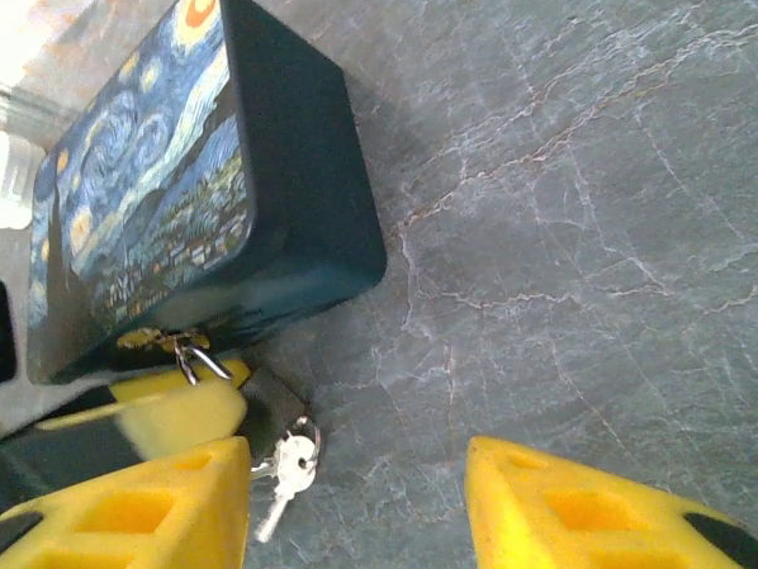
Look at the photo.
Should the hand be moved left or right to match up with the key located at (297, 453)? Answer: Left.
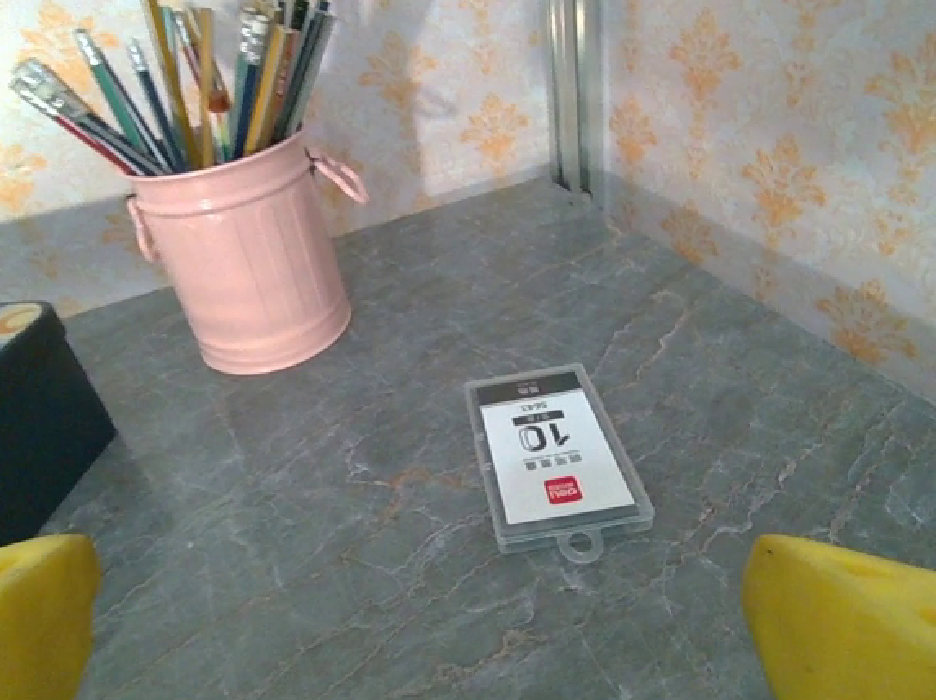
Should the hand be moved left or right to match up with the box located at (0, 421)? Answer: Left.
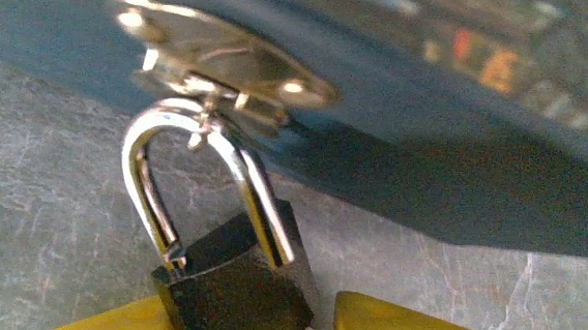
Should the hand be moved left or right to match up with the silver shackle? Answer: Left.
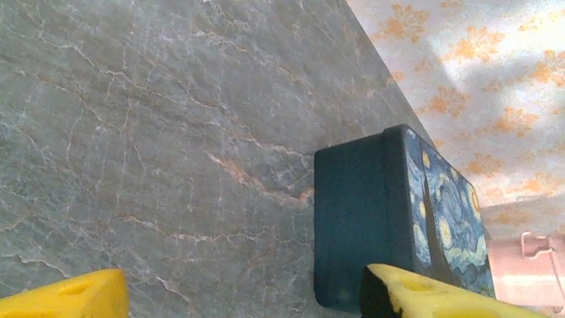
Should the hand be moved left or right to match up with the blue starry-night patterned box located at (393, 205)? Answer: Right.
